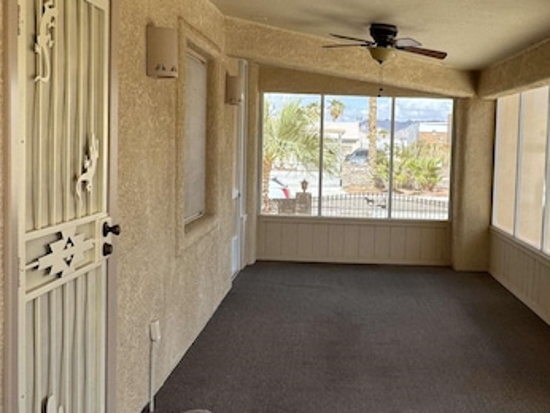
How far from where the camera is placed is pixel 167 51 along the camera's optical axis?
3.29 meters

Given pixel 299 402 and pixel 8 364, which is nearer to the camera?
pixel 8 364

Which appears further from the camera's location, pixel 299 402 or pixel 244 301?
pixel 244 301

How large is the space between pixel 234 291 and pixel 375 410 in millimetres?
3077

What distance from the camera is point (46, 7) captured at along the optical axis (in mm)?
2174

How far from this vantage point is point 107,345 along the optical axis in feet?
9.52

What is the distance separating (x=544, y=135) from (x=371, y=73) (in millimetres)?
1757

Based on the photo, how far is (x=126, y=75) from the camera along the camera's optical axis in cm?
300

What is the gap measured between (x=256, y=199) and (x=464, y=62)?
304cm

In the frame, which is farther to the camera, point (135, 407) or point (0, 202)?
point (135, 407)

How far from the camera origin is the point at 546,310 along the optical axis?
5.47 meters

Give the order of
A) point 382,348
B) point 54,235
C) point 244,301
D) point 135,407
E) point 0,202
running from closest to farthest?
point 0,202, point 54,235, point 135,407, point 382,348, point 244,301

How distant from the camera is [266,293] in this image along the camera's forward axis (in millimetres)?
6443

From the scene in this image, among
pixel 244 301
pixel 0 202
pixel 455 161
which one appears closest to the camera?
pixel 0 202

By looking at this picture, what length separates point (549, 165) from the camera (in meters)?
5.39

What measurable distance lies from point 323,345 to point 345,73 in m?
2.69

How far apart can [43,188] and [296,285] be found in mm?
4774

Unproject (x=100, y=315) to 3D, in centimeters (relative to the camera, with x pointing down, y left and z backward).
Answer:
(47, 75, -283)

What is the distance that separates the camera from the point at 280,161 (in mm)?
8144

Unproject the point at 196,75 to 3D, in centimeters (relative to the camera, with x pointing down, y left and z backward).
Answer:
(-101, 60, -494)

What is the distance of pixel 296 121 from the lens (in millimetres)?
8064

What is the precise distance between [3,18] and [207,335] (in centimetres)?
347

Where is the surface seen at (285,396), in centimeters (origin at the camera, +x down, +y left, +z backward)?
(112, -7, -379)
